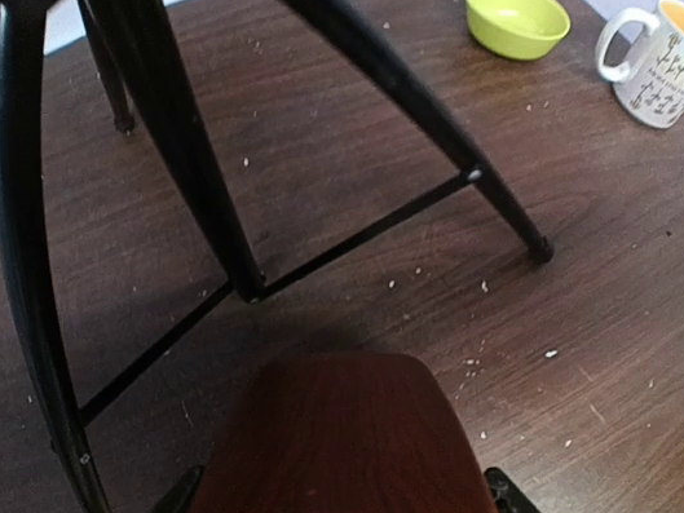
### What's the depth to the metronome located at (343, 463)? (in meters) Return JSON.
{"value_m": 0.080}

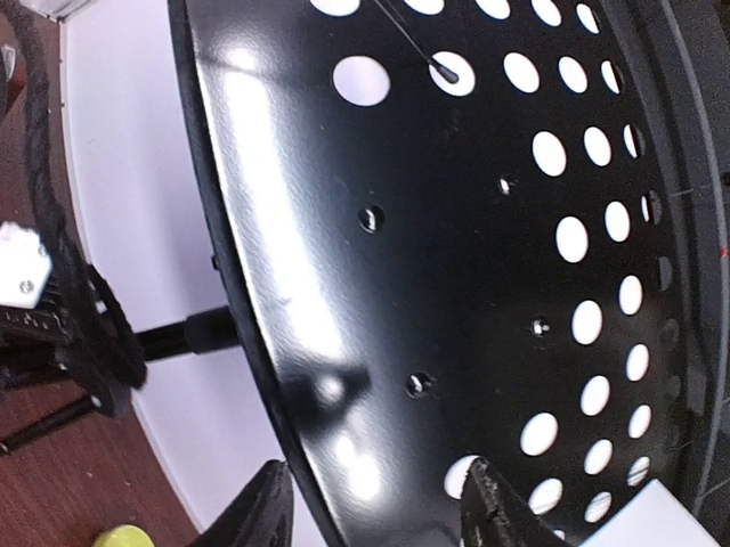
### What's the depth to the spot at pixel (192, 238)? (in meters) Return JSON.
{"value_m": 0.557}

